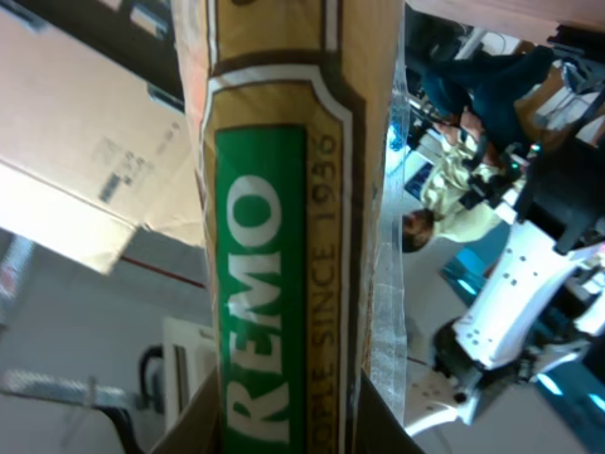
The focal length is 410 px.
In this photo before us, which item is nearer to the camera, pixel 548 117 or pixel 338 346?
pixel 338 346

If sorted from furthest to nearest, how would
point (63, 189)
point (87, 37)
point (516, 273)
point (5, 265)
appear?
1. point (5, 265)
2. point (63, 189)
3. point (516, 273)
4. point (87, 37)

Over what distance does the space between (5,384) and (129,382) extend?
71.2 centimetres

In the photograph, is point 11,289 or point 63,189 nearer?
point 63,189

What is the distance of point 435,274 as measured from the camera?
4.405 m

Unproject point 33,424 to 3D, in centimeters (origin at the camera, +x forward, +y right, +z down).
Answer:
(197.6, -134.0, 98.3)

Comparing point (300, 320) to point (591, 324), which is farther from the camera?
point (591, 324)

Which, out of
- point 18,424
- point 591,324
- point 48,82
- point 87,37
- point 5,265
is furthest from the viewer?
point 5,265

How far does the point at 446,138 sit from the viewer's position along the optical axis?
2.236 meters

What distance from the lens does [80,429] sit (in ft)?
6.745

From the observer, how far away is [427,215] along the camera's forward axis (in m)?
2.258

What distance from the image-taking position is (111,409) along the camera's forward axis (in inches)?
85.00

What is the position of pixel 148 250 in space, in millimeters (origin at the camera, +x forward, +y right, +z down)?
(3703, -1417, 213)

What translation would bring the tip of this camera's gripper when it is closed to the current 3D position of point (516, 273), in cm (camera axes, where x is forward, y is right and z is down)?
(32.3, 21.9, 1.2)

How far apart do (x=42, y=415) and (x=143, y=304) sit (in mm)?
1258

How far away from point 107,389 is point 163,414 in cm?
33.5

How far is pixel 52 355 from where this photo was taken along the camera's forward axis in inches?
96.69

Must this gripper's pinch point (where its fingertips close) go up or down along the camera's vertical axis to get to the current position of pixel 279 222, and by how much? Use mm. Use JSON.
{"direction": "up", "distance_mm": 35}

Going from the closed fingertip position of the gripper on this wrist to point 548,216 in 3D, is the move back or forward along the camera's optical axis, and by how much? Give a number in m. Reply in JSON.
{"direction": "forward", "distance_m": 0.277}

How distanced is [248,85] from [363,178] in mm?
22

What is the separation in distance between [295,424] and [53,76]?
0.851 m

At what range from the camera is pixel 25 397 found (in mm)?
2037

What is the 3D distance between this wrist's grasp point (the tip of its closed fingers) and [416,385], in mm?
516

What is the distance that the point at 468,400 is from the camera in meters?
0.522

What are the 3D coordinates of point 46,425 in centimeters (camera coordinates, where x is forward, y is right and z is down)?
(199.9, -129.0, 99.9)

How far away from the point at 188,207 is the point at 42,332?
7.505 ft

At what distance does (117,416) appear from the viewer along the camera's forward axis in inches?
84.52
